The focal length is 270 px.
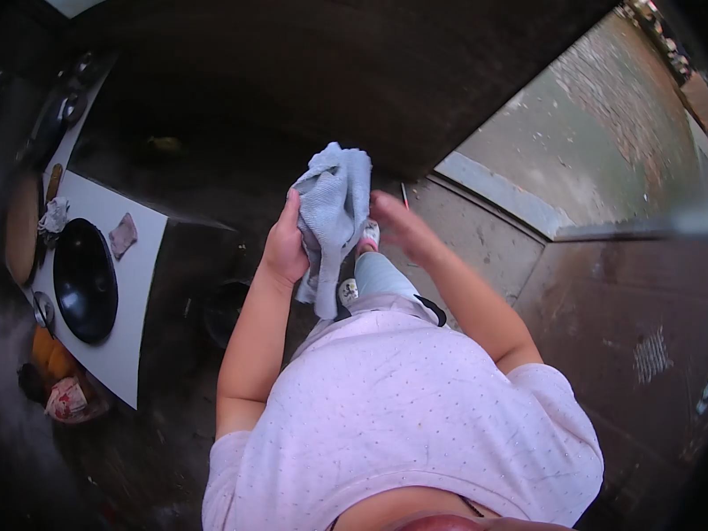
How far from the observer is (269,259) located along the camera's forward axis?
320 millimetres

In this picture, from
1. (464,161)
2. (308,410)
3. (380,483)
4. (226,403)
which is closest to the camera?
(380,483)

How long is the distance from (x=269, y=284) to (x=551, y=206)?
1.792 m

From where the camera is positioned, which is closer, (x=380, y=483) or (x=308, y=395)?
(x=380, y=483)

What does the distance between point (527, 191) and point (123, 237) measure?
6.371 ft

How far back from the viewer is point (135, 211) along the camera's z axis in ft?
1.902

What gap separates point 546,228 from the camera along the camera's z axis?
4.420ft

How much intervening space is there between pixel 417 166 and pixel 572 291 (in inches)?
36.51

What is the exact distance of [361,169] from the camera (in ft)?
1.267

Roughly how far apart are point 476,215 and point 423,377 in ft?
4.363

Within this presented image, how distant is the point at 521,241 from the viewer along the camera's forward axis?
134.7 centimetres

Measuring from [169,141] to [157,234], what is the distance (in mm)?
868

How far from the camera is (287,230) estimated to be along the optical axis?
0.310 m

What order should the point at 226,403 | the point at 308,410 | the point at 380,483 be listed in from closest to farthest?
1. the point at 380,483
2. the point at 308,410
3. the point at 226,403

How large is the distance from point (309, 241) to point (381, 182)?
40.06 inches

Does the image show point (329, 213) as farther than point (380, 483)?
Yes

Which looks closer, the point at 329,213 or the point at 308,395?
the point at 308,395

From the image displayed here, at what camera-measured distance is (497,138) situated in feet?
4.441

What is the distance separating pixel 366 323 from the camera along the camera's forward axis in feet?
1.199

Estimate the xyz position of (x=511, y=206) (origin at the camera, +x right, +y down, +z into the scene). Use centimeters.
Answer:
(90.7, -33.0, 133.8)

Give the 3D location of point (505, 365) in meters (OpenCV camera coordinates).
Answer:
(0.202, 0.132, 0.300)

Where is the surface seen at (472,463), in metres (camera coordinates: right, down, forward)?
(0.090, 0.146, 0.146)

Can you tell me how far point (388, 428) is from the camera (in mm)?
189
